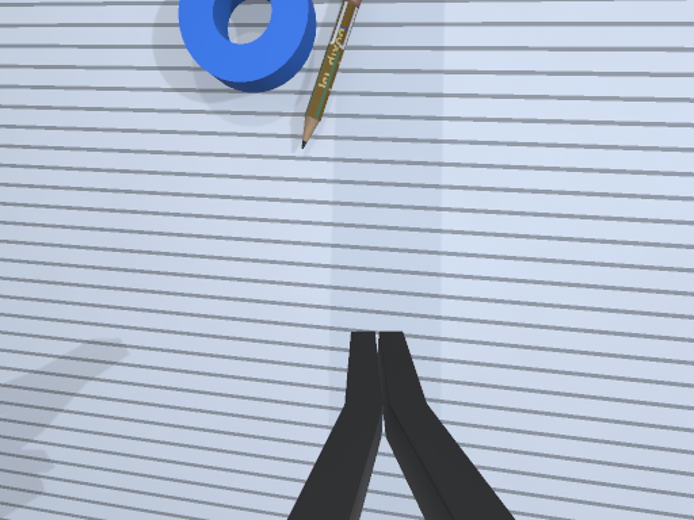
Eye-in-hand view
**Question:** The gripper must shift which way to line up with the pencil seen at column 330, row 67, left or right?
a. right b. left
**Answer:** b

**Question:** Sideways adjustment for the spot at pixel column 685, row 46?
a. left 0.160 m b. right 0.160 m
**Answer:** b

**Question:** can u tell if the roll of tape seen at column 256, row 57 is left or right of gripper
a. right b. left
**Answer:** b

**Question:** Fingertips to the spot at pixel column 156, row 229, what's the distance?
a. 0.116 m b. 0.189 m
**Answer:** b

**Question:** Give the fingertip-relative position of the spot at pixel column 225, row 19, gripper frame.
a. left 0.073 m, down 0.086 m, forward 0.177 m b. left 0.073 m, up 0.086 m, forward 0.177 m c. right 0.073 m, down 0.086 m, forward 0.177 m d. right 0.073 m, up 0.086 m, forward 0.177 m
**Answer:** b

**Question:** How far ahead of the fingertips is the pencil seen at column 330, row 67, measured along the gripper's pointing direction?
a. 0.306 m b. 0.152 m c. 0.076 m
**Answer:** b

